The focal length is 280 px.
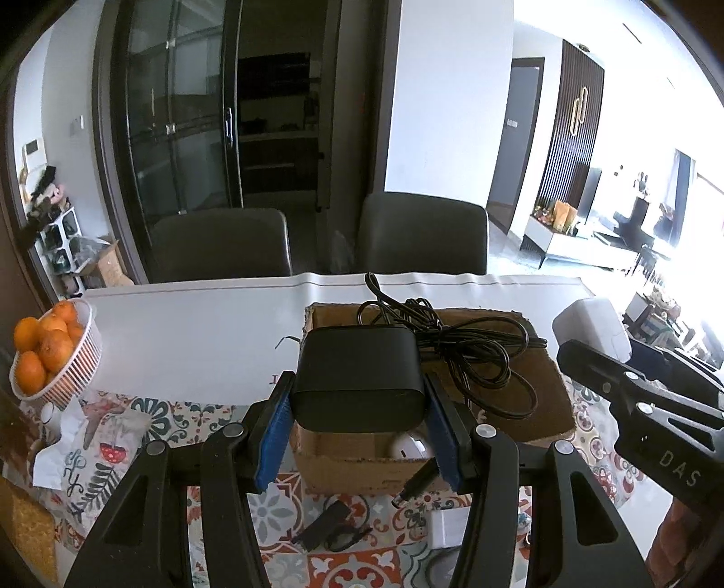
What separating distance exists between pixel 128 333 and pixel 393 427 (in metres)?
0.551

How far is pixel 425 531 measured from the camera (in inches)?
8.78

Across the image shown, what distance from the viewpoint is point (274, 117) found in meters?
2.473

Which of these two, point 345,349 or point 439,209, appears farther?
point 439,209

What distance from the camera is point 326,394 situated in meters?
0.097

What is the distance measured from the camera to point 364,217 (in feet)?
2.350

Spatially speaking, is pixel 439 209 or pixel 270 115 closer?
pixel 439 209

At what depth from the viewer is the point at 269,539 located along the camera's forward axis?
207mm

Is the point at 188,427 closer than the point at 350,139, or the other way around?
the point at 188,427

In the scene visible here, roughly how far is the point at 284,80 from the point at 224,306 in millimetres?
3064

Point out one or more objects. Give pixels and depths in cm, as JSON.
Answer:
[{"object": "black power adapter", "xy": [358, 378], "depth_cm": 10.0}, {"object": "open cardboard box", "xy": [549, 411], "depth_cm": 20.3}]

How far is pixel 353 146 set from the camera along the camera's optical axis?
1307 mm

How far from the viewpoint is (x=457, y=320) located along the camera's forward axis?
270 mm

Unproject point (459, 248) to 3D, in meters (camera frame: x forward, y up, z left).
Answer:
(0.743, 0.167, -0.284)

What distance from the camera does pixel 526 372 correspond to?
0.253 meters

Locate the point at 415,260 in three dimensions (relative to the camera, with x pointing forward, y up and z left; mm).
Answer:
(747, 129, -156)

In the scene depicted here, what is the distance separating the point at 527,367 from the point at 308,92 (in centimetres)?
327.6

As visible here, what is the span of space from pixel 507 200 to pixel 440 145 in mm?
2707
